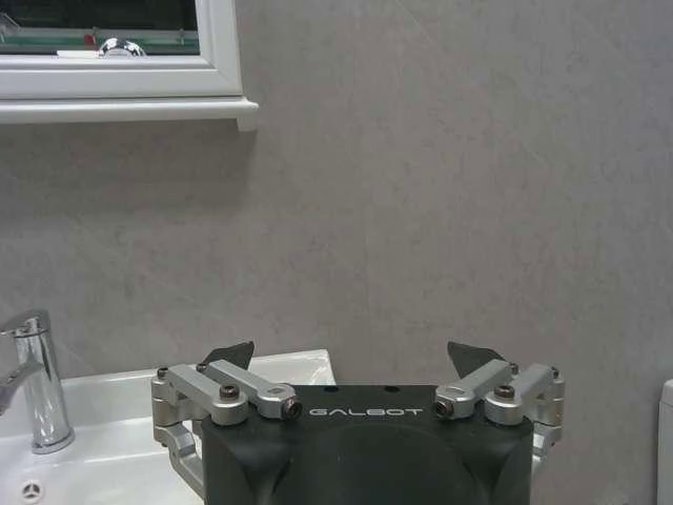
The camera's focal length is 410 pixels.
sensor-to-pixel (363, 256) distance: 28 inches
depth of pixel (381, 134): 27 inches
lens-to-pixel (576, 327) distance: 31 inches
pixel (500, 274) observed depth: 30 inches
